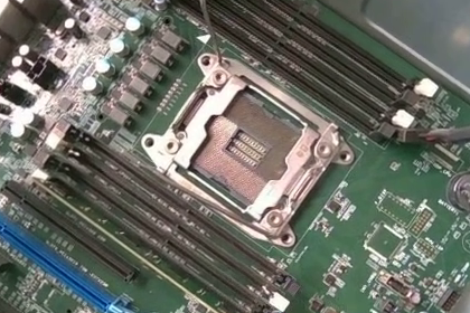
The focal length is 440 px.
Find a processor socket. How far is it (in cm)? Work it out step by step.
Position in the image: (243, 145)
Endpoints: (185, 105), (308, 191)
Span in the image = √((308 − 185)² + (191 − 105)²) = 150 px
Actual span ≈ 8.4 cm
Depth = focal length × actual span ÷ span in the image = 440 × 8.4 ÷ 150 = 24.6 cm
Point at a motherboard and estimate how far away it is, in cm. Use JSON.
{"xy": [184, 185], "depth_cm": 25.0}
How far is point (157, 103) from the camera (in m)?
0.252
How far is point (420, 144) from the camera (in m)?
0.244
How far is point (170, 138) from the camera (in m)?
0.247
